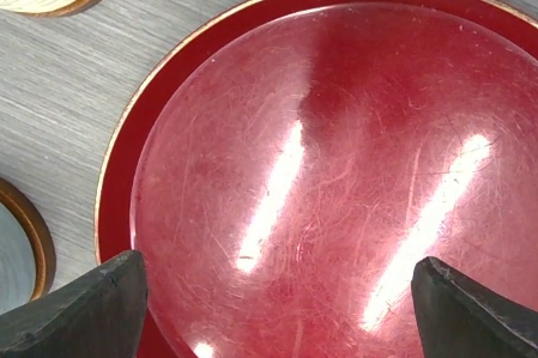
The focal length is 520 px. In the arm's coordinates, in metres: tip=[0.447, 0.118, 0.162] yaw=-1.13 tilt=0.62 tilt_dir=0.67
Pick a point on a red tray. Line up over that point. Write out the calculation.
Red tray: at (374, 127)
Going straight down, the gripper lands at: (322, 164)
Offset right in the picture ≈ 0.028 m
Offset up in the picture ≈ 0.021 m
Picture right, in the arm's axes = (cos(yaw), sin(yaw)) = (cos(-1.13), sin(-1.13)) = (0.427, -0.904)
Picture up, in the arm's axes = (-sin(yaw), cos(yaw)) = (0.904, 0.427)
Move = offset right × picture right + offset up × picture up = 0.028 × (0.427, -0.904) + 0.021 × (0.904, 0.427) = (0.031, -0.016) m
Goal = tip + move = (0.447, 0.118) + (0.031, -0.016) = (0.478, 0.102) m
Length of the move = √(0.031² + (-0.016)²) = 0.035 m
Lined up already (within 0.02 m)? 0.035 ≥ 0.02, so no
